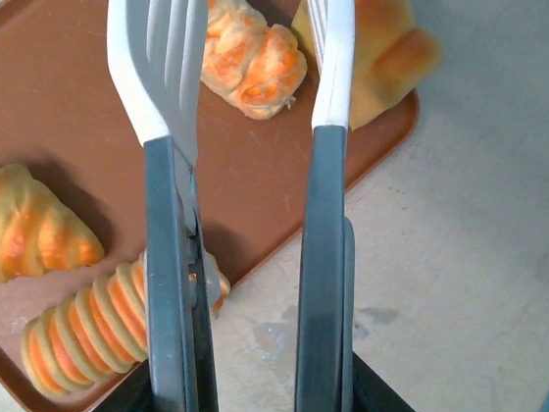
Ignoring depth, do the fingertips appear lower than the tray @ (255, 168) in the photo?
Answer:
Yes
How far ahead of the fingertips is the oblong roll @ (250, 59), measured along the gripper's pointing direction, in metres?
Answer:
Roughly 0.209 metres
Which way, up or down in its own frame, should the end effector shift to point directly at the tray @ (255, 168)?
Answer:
Down
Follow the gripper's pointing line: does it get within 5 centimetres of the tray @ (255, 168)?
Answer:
Yes
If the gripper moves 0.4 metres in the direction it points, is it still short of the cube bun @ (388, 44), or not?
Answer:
No
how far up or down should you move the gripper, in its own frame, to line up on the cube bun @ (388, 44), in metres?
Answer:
Up: 0.067 metres
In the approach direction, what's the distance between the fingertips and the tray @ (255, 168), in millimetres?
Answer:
Roughly 218 millimetres
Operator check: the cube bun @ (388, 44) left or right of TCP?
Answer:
Right
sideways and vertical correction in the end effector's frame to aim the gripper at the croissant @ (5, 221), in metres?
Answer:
Left: 0.156 metres and down: 0.032 metres
